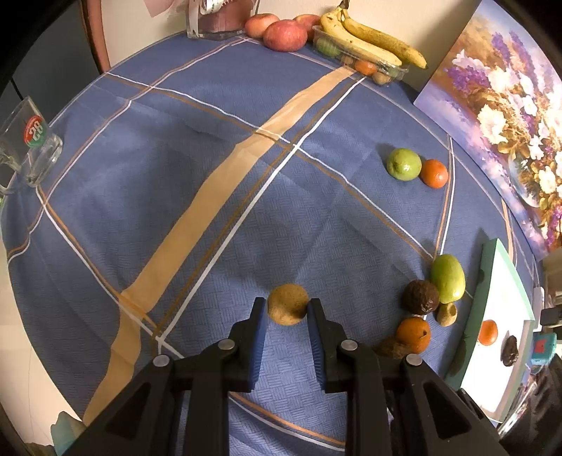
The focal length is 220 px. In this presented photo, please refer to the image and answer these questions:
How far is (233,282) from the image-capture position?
0.510 feet

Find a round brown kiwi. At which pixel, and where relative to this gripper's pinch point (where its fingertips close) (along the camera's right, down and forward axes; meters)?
(288, 303), offset (0.003, -0.002, -0.011)

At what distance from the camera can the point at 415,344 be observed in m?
0.142

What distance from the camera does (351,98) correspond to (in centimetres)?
24.1

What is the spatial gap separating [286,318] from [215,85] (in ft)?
0.917

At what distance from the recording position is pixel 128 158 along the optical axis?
0.164 meters

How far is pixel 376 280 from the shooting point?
176mm

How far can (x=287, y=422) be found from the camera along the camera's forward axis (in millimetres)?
130

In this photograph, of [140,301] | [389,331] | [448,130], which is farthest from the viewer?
[448,130]

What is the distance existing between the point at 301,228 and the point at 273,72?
242 mm

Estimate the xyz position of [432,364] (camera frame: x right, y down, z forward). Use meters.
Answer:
(0.158, 0.126, 0.164)

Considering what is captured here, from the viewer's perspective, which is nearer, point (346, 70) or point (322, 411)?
point (322, 411)

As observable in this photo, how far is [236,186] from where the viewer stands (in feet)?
0.574

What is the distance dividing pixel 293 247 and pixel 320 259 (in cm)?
2.4

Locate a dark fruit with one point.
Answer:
(510,350)

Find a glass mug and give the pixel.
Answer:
(27,147)

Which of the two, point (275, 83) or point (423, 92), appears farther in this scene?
point (423, 92)

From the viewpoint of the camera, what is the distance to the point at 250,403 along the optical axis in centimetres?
13.1

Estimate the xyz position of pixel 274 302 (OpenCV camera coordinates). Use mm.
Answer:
(-6, 32, 121)

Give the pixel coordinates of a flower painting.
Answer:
(509,116)

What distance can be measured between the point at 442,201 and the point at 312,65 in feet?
0.947
